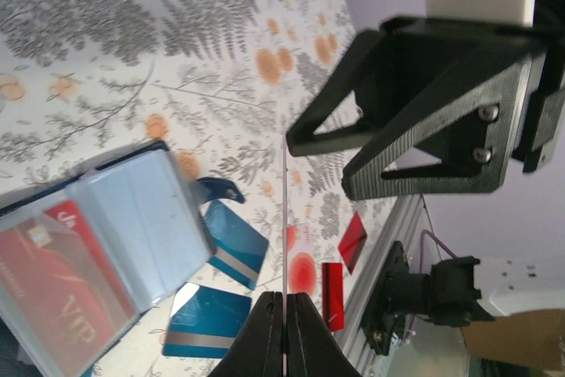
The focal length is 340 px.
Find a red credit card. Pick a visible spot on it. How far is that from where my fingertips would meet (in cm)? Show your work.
Where the fingertips would meet: at (285, 310), depth ~ 9.5 cm
Red credit card: at (45, 257), depth ~ 18.2 cm
Forward = object depth - fingertip depth = 18.2 - 9.5 = 8.7 cm
Right of the fingertips ~ -12.8 cm
Down from the fingertips ~ 0.3 cm
Total distance = sqrt(forward**2 + right**2 + down**2) = sqrt(8.7**2 + (-12.8)**2 + 0.3**2) = 15.5 cm
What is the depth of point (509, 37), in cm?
14.2
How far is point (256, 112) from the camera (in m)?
0.359
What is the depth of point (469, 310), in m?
0.445
